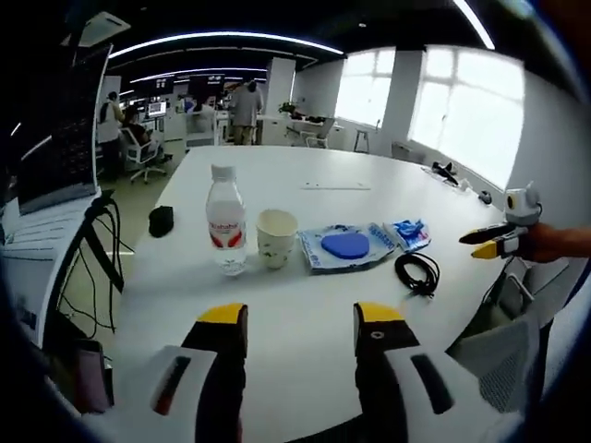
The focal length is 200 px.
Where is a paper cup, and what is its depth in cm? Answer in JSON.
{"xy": [276, 237], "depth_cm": 27.4}
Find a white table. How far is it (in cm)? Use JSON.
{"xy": [305, 170], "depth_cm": 78.1}
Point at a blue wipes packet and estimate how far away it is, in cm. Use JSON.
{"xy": [406, 233], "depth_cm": 44.8}
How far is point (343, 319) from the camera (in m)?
0.26
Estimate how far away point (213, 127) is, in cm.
214.0
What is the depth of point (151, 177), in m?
2.22
